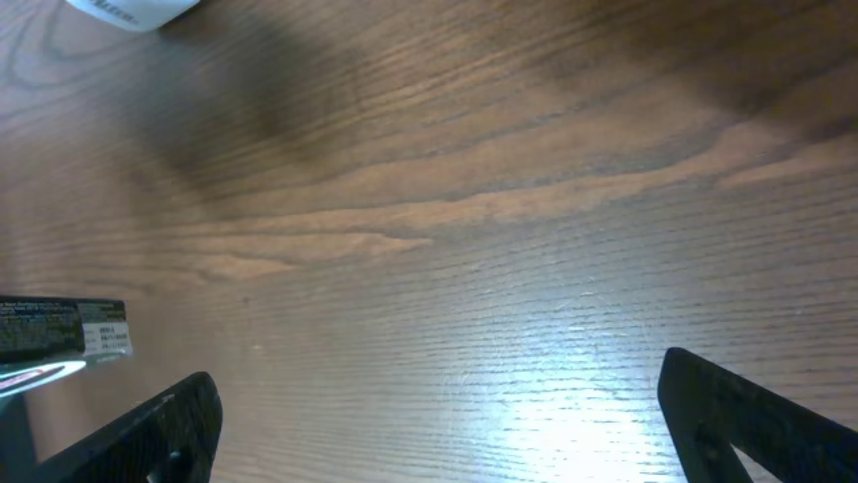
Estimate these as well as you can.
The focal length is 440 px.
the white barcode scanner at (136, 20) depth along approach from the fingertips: 11.2 in.
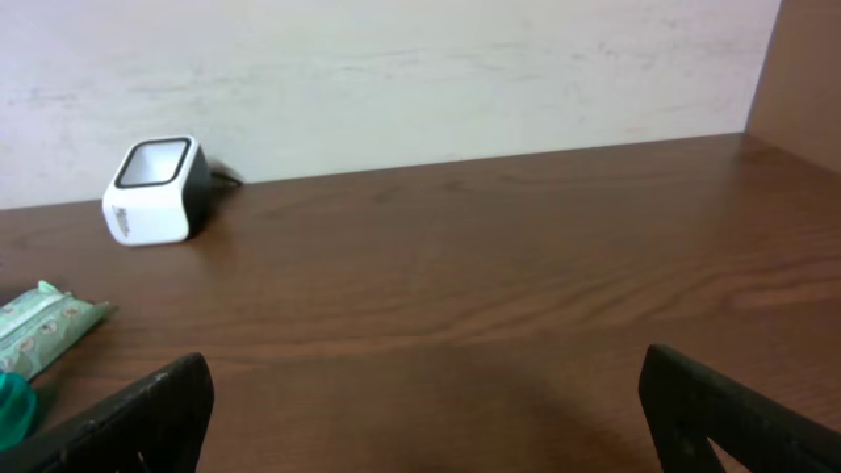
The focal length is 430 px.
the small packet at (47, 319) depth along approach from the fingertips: 8.0 in.
